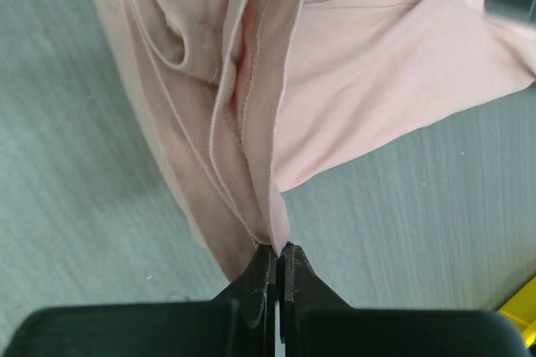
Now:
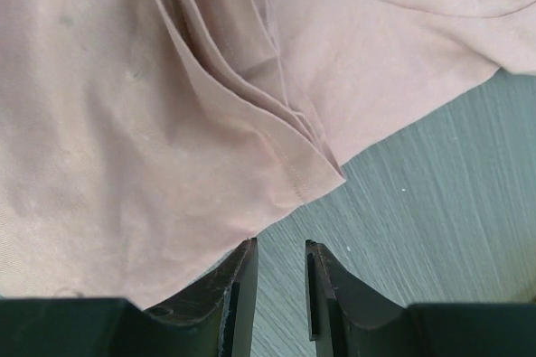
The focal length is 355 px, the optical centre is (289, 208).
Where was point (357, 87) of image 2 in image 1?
[458, 64]
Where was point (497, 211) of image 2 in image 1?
[514, 194]
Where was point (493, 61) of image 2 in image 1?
[533, 73]
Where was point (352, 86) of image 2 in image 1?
[455, 62]
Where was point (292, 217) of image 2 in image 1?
[399, 146]
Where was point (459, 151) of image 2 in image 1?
[498, 137]
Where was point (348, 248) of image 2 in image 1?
[425, 184]
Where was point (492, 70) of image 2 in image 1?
[529, 82]
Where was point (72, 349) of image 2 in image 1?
on the gripper
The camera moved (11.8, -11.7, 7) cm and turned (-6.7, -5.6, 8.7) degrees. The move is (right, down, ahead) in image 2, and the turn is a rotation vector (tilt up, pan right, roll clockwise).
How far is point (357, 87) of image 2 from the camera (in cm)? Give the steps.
In image 1: (458, 64)
Lens distortion: small
With the camera's turn undone = (458, 64) rotated by (6.7, 5.6, -8.7) degrees = (485, -27)
Shift in x = 485 - 357 = 128 px
Pixels from centre = 485 - 289 = 196 px
Depth = (focal length × move right - pixels from centre × move ahead) / shift = (355 × 11.8 - 196 × 7) / 128 = (4189 - 1372) / 128 = 2817 / 128 = 22.0 cm
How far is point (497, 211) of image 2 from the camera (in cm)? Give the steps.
In image 1: (514, 194)
Lens distortion: small
With the camera's turn undone = (514, 194) rotated by (6.7, 5.6, -8.7) degrees = (562, 110)
Shift in y = 110 - 211 = -101 px
Pixels from centre = 110 - 208 = -98 px
Depth = (focal length × move down - pixels from centre × move ahead) / shift = (355 × (-11.7) - (-98) × 7) / (-101) = (-4153.5 - (-686)) / (-101) = -3467.5 / (-101) = 34.3 cm
